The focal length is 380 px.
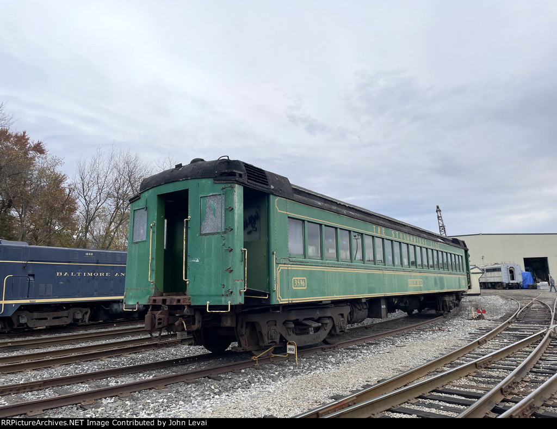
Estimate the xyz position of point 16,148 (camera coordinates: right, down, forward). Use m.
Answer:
(-17.65, -4.42, 25.77)

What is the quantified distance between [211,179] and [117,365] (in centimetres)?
446

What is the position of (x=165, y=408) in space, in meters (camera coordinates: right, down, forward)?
(-1.50, 2.56, 5.05)

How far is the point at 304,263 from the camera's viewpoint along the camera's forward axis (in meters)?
7.84

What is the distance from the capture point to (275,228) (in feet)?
23.8

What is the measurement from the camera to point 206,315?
6.88m

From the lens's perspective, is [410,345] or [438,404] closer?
[438,404]

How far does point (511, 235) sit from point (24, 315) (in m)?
61.6

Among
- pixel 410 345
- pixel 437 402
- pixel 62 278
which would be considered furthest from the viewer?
pixel 62 278

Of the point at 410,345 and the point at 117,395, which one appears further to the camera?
the point at 410,345

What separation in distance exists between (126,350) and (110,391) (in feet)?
12.4

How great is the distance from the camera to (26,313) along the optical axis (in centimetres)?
1305

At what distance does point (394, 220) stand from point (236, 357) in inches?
277

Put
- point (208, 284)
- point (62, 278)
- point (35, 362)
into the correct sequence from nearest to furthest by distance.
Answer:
point (208, 284) < point (35, 362) < point (62, 278)

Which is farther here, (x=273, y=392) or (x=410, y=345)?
(x=410, y=345)

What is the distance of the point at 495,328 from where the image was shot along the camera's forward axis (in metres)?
11.4

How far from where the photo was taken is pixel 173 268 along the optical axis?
7.92 metres

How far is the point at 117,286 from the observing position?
51.9 feet

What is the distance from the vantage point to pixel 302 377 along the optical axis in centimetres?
671

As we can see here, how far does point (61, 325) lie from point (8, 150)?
14664 millimetres

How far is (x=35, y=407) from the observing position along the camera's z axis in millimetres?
4895

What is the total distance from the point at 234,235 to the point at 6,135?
28.4m

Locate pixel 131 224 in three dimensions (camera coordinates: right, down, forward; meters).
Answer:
(-3.02, 0.21, 7.89)
